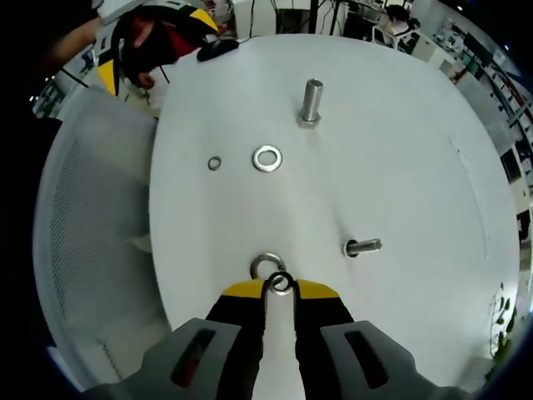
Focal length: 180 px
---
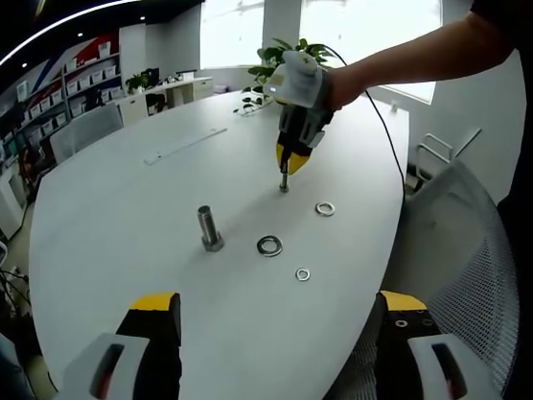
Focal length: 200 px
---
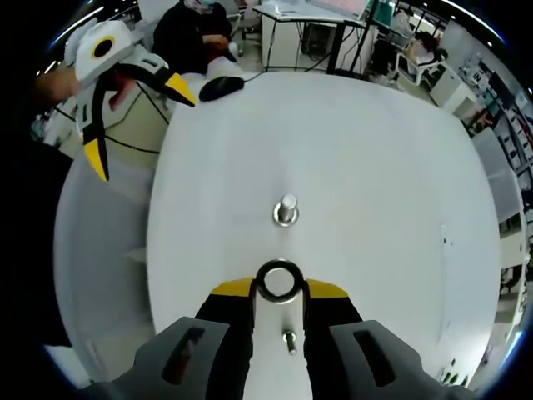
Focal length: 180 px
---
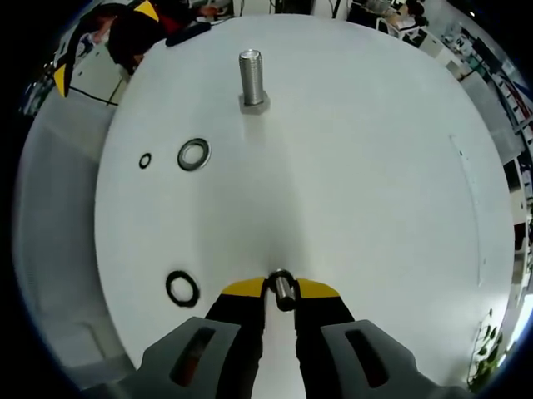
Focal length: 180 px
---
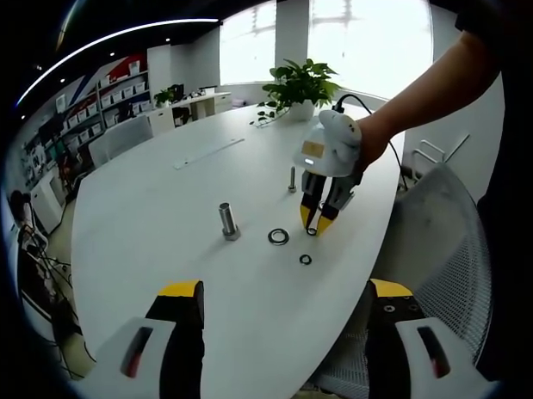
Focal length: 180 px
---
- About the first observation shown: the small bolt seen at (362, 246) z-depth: 136 mm.
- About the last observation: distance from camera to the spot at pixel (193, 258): 270 mm.
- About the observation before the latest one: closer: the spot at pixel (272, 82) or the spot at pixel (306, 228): The spot at pixel (306, 228).
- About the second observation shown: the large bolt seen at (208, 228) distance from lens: 250 mm.
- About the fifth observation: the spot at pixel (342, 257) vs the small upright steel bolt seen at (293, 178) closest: The spot at pixel (342, 257).
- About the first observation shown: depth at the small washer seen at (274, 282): 122 mm.
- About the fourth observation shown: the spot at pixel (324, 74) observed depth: 185 mm.
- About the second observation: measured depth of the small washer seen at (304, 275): 242 mm.
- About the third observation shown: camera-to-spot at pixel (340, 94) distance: 349 mm.
